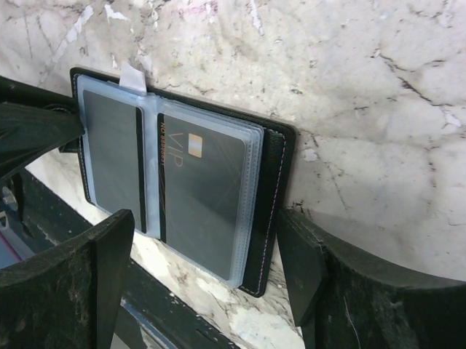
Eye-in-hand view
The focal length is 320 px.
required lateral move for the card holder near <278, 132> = right
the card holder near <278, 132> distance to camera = 13.5 cm
